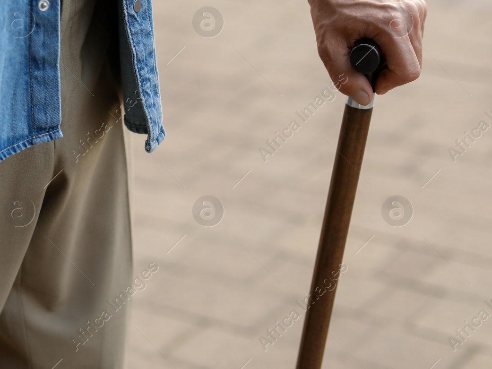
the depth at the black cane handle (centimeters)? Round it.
~114 cm
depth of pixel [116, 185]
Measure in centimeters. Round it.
~132 cm
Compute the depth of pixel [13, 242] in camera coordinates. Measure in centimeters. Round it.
~116 cm
